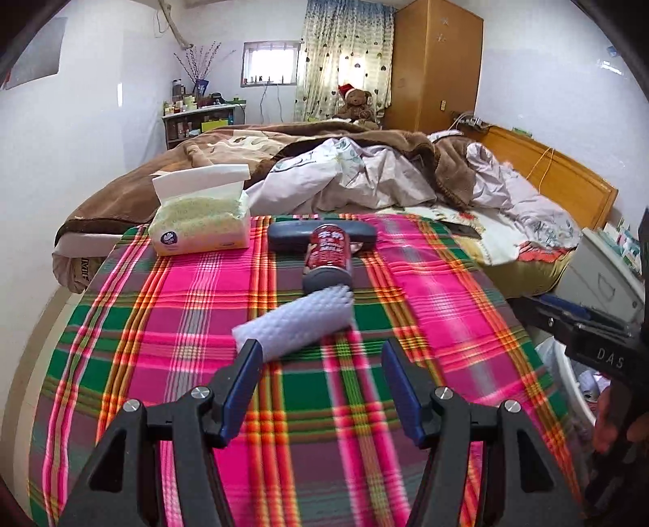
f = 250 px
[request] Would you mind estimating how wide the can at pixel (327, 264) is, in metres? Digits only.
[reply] 0.045
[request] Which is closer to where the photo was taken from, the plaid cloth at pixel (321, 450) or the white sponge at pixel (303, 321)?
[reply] plaid cloth
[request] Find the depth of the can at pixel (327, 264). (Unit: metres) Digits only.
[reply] 0.233
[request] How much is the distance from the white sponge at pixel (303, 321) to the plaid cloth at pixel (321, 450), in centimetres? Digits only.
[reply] 10.5
